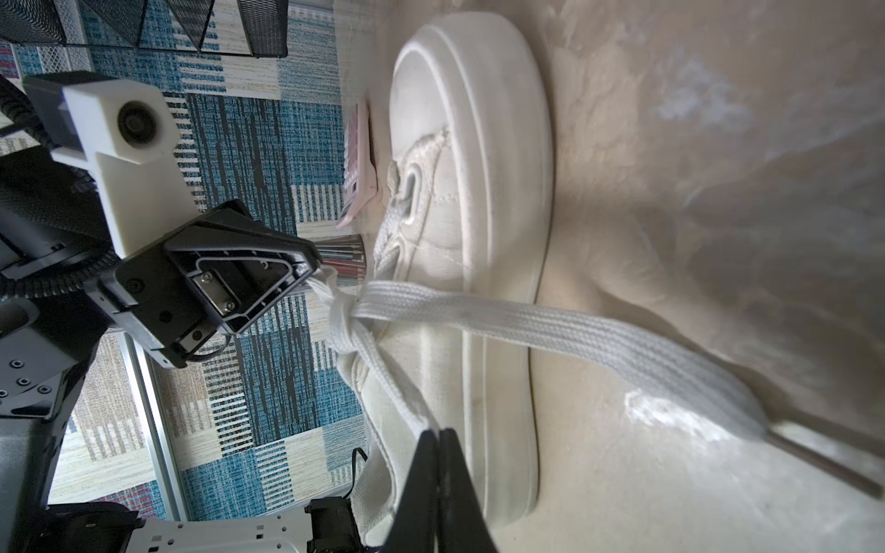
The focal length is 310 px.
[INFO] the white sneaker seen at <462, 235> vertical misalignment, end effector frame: 1.7 in up
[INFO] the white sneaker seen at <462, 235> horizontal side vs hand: right
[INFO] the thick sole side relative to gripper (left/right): right
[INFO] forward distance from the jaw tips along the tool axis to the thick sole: 3.3 in
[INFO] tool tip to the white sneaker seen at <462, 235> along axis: 2.3 in
